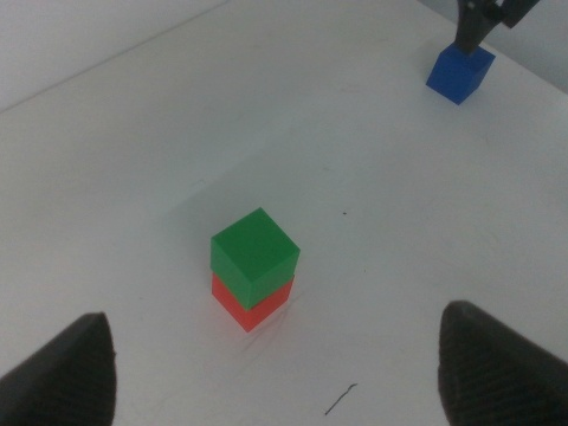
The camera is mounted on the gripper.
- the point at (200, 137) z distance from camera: 619 mm
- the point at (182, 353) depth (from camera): 466 mm
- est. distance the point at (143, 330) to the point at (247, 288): 138 mm
